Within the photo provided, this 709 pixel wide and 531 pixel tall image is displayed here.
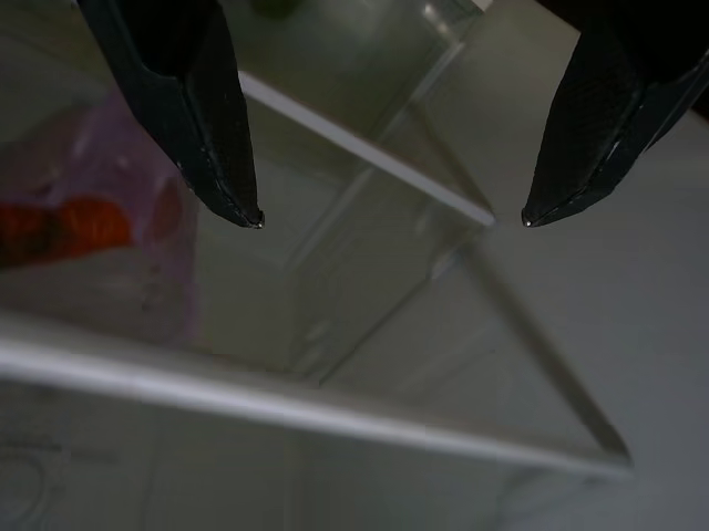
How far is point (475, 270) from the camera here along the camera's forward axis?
1.035 ft

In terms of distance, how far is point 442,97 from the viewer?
433 millimetres

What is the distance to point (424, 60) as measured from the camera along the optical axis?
456mm

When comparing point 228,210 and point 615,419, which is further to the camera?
point 615,419

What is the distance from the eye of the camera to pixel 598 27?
0.077 m

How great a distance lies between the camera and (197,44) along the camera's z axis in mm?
69

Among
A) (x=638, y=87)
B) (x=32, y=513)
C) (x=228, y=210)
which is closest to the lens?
(x=638, y=87)

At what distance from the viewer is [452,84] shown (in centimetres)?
42.8

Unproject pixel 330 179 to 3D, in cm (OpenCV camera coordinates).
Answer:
(-3.0, -11.1, 52.7)

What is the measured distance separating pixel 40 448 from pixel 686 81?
397mm

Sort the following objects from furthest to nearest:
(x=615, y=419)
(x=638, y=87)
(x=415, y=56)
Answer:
(x=415, y=56)
(x=615, y=419)
(x=638, y=87)

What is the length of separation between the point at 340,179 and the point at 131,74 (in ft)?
1.547

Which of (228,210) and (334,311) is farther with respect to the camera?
(334,311)

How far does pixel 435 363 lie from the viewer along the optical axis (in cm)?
31.5

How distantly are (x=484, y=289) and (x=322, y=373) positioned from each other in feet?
0.674

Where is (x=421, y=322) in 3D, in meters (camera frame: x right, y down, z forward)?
(0.051, 0.039, 0.346)

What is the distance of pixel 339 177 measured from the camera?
52.6cm

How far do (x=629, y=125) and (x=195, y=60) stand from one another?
0.229ft

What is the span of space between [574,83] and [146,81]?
0.255 ft

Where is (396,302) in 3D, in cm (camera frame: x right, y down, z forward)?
(3.5, 2.6, 38.2)

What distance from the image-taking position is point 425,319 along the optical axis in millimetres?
343

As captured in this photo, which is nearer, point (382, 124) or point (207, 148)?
point (207, 148)

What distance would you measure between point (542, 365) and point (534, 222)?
15.7 cm
